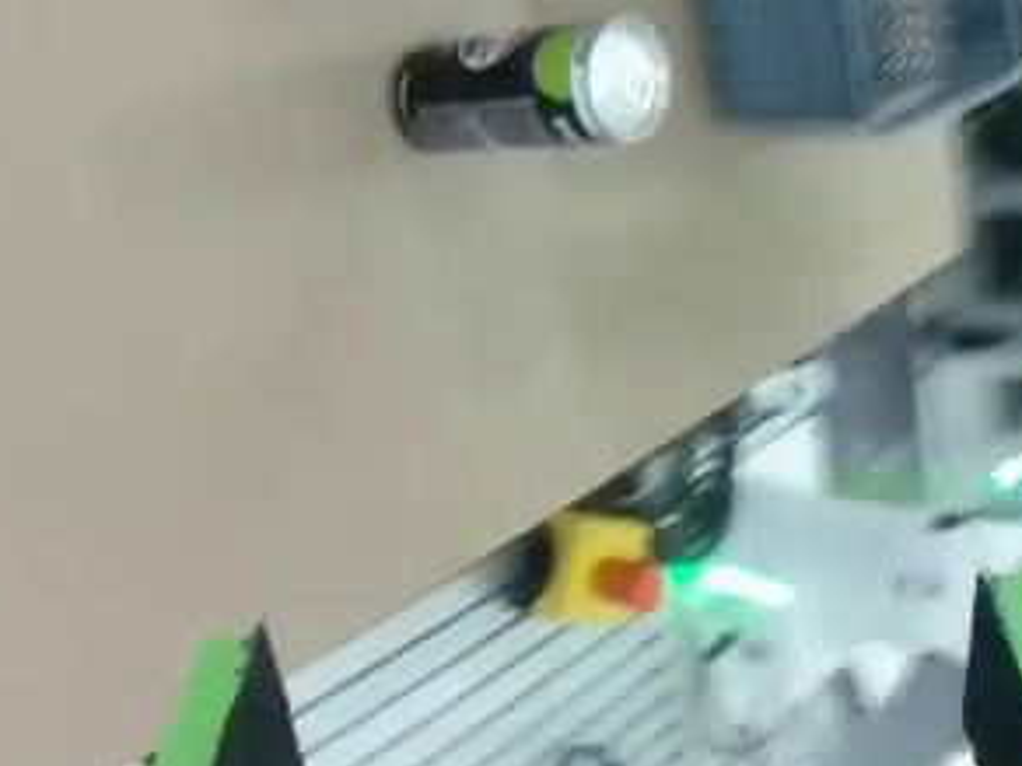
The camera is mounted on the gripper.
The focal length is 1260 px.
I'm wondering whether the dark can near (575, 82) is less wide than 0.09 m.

yes

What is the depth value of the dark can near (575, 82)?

53.6 cm

